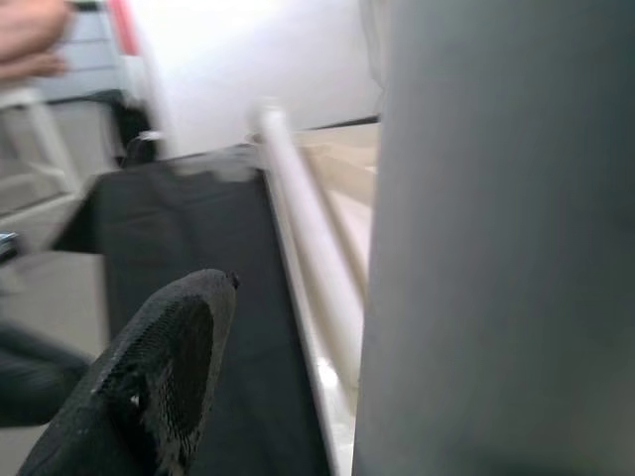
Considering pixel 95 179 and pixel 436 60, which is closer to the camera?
pixel 436 60

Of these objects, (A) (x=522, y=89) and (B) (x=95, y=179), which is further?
(B) (x=95, y=179)

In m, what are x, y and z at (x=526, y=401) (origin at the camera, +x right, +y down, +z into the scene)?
(0.038, 0.030, 0.073)

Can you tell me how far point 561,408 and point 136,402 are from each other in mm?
71

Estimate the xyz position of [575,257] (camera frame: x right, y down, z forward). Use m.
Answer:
(0.041, 0.004, 0.063)

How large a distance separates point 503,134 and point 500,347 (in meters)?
0.04

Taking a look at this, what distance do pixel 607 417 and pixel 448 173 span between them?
49 millimetres

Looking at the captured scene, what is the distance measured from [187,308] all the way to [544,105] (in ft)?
0.23

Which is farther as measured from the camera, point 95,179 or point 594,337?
point 95,179

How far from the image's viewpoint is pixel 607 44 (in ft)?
0.18

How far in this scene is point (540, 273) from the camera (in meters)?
0.07

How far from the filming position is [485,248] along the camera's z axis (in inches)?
2.80

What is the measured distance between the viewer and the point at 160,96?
0.97 m

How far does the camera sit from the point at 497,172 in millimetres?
66

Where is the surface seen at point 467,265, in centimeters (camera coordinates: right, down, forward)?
(2.8, 0.6, 7.4)

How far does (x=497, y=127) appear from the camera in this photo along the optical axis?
6.5cm

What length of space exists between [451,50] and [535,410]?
2.59 inches

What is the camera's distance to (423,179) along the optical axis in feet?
0.26

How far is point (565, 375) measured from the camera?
0.07m

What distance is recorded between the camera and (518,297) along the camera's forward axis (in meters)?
0.07
